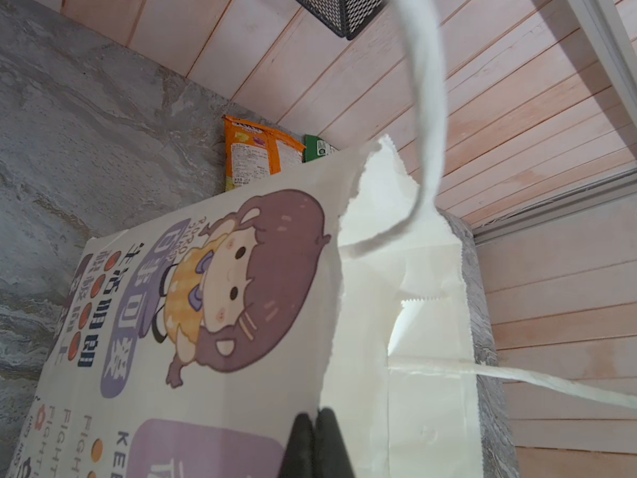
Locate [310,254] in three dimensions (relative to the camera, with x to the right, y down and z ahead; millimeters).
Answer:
(-3, 4, 110)

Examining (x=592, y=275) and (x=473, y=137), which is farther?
(x=592, y=275)

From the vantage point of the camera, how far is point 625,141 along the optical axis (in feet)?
2.031

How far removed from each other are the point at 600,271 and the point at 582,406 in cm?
24.9

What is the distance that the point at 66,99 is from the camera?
0.353 metres

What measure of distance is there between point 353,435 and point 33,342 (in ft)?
0.883

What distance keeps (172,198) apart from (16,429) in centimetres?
22.7

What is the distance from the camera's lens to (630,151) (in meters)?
0.644

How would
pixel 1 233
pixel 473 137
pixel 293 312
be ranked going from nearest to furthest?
pixel 293 312 → pixel 1 233 → pixel 473 137

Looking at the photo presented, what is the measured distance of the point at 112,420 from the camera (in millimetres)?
145

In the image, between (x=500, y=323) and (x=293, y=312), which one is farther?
(x=500, y=323)

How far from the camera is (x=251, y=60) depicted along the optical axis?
0.436 metres

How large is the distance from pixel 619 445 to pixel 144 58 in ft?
3.165

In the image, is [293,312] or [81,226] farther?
[81,226]

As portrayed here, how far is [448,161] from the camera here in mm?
649

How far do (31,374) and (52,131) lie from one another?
0.208 m

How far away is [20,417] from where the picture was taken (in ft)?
0.893

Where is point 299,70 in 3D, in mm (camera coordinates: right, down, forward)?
(-25, -206, 456)

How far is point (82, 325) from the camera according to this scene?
0.674 ft

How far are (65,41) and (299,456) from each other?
1.508ft

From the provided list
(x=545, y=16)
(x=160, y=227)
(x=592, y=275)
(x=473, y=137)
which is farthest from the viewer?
(x=592, y=275)

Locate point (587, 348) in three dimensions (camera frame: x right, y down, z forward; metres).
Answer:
(0.532, 0.201, 0.714)

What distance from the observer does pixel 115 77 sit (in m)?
0.391
